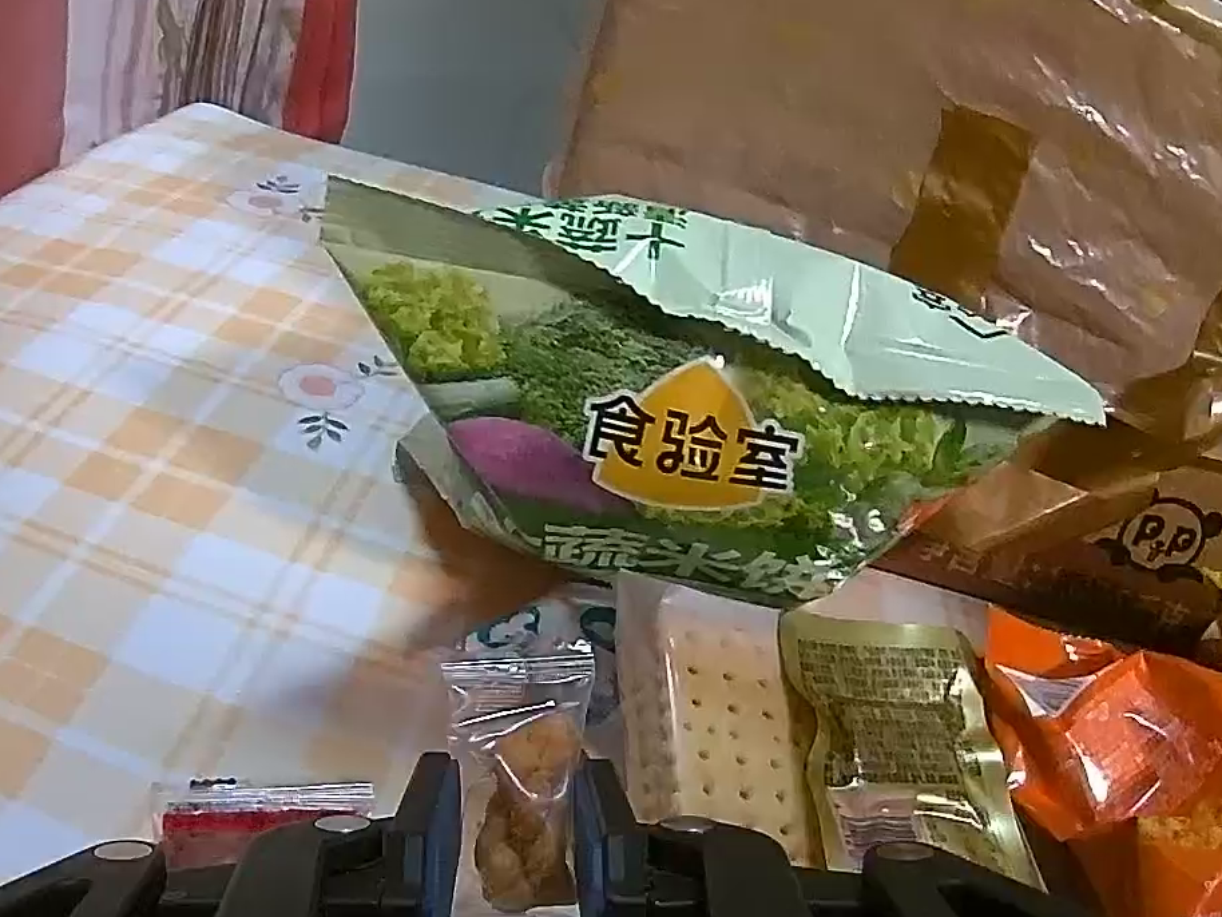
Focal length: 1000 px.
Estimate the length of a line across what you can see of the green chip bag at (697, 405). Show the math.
Real size ≈ 7.7 cm
Edge pixels: (670, 577), (728, 222)
Size in the image = √((728 - 670)² + (577 - 222)²) = 360 px
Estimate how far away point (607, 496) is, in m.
0.20
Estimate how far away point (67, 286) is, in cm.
36.9
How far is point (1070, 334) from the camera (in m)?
0.26
